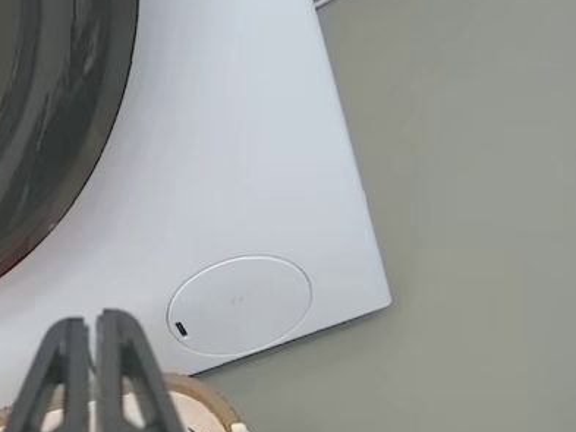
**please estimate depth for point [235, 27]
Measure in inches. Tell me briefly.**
From the viewpoint of this photo, point [235, 27] is 16.5 in away.

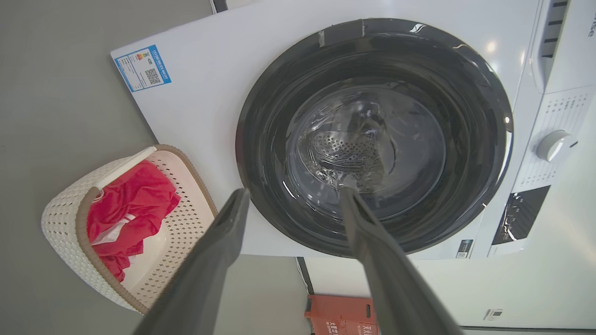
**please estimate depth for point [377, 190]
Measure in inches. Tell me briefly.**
From the viewpoint of this photo, point [377, 190] is 21.2 in away.

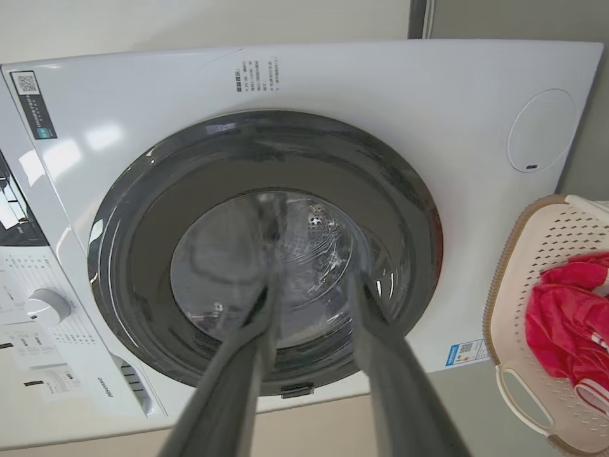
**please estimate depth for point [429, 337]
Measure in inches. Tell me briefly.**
From the viewpoint of this photo, point [429, 337] is 22.2 in away.

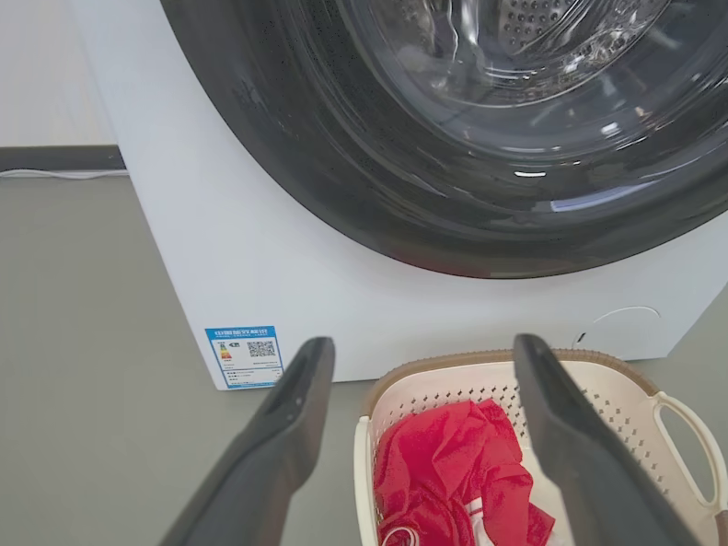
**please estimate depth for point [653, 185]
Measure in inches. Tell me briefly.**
From the viewpoint of this photo, point [653, 185] is 14.6 in away.

